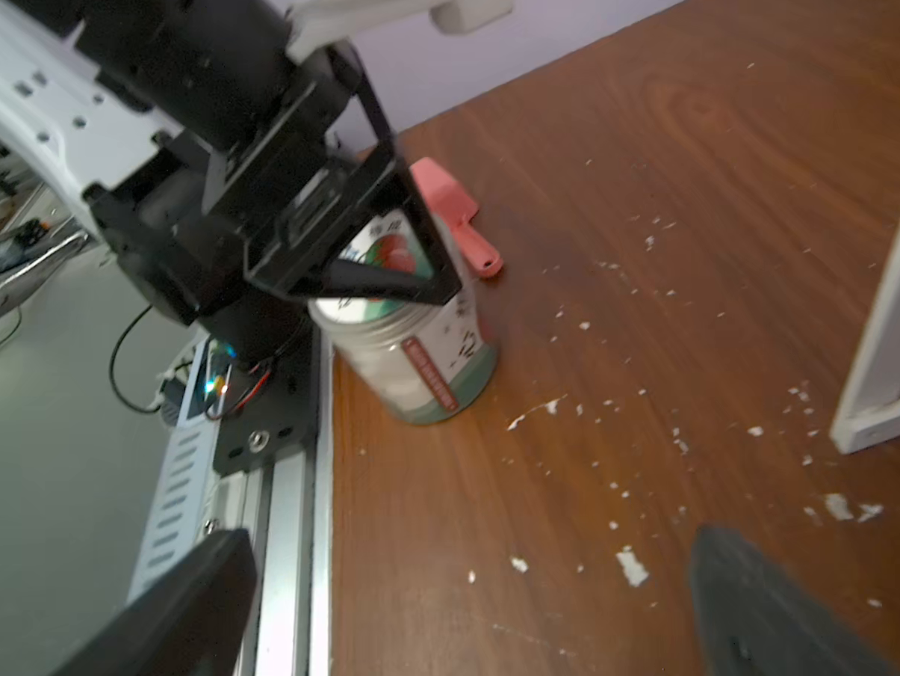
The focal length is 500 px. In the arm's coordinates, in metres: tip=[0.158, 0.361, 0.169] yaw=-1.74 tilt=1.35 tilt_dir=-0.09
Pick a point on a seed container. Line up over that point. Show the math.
Seed container: pixel (417, 366)
Spot straight below the gripper: below the image
Error right in the image ≈ -0.063 m
Error up in the image ≈ 0.140 m
Image right, in the arm's axes = (cos(yaw), sin(yaw)) = (cos(-1.74), sin(-1.74)) = (-0.168, -0.986)
Image up, in the arm's axes = (-sin(yaw), cos(yaw)) = (0.986, -0.168)
Move = error right · image right + error up · image up = -0.063 · (-0.168, -0.986) + 0.140 · (0.986, -0.168) = (0.149, 0.039) m
Target = tip + move = (0.158, 0.361) + (0.149, 0.039) = (0.307, 0.400) m
Distance to move = √(0.149² + 0.039²) = 0.154 m
Lined up already (within 0.02 m)? 0.154 ≥ 0.02, so no
